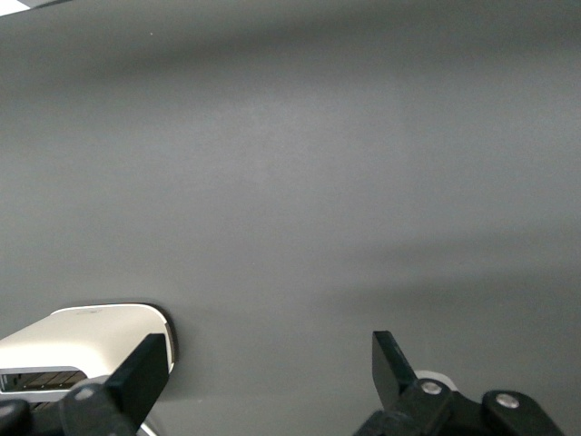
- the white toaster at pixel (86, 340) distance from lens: 45.4 centimeters
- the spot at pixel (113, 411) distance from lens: 9.3 centimeters
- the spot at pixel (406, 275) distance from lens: 52.0 centimeters
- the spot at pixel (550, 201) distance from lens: 47.9 centimeters
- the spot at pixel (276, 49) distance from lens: 50.5 centimeters
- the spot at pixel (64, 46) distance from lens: 55.1 centimeters
